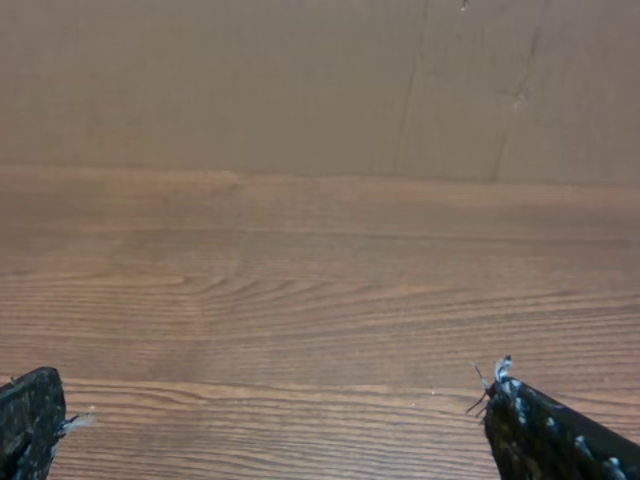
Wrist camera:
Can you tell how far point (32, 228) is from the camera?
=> That's 17.5 inches.
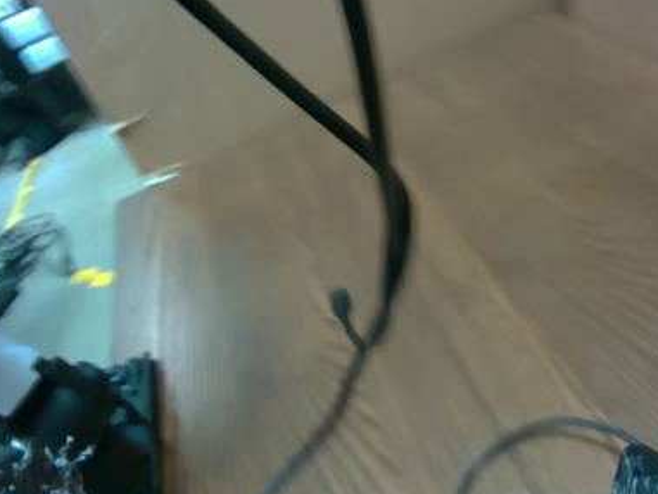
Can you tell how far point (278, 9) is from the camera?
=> That's 33.6 inches.
